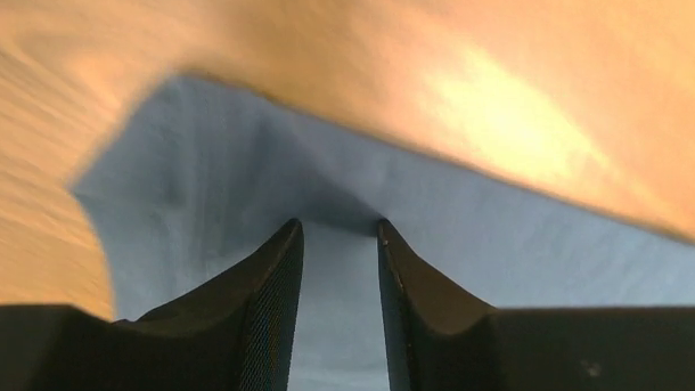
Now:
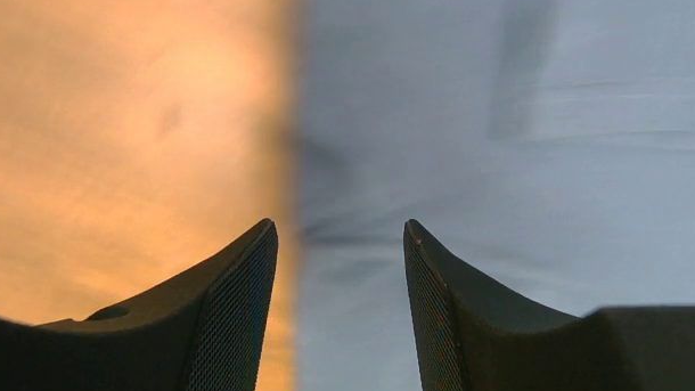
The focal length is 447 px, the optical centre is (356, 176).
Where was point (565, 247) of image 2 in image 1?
out of view
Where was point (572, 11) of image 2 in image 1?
hidden
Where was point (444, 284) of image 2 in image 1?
on the gripper
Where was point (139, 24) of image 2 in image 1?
hidden
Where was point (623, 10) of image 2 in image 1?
hidden
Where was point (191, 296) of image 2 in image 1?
on the gripper
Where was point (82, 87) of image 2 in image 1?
out of view
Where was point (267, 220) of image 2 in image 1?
on the gripper
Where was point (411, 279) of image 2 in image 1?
on the gripper
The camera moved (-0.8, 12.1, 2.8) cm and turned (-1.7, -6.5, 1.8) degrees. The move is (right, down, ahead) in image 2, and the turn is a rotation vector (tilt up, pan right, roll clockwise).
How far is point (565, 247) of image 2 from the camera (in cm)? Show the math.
Match in image 1: out of view, so can't triangulate
Estimated depth ≈ 19.8 cm
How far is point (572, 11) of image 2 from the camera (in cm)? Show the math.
Match in image 1: hidden, so can't triangulate
Estimated depth ≈ 15.7 cm
